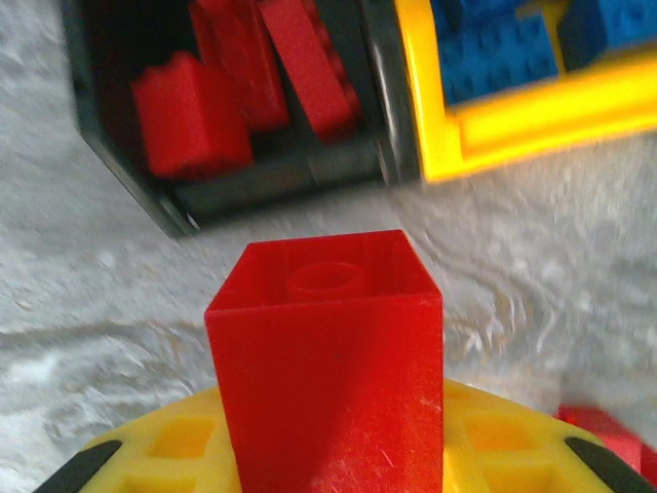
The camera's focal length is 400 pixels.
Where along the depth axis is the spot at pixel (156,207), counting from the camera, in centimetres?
17.4cm
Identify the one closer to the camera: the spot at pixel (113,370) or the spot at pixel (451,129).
the spot at pixel (451,129)
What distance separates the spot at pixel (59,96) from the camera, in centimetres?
24.0cm
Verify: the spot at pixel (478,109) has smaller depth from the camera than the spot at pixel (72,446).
yes
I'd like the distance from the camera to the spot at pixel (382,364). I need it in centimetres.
5.3cm
